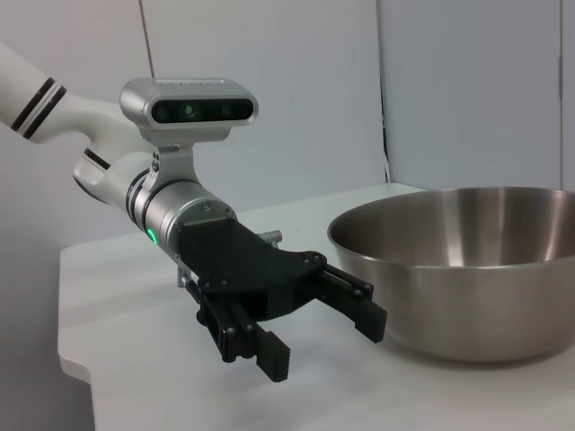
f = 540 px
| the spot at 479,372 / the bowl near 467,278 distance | 80 mm. |
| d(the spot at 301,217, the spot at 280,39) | 295 mm. |
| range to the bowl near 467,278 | 350 mm. |
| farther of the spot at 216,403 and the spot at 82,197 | The spot at 82,197. |
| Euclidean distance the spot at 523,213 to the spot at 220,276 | 289 mm. |
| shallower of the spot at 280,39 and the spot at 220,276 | The spot at 220,276. |
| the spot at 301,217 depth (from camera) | 866 mm. |
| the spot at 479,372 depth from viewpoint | 385 mm. |
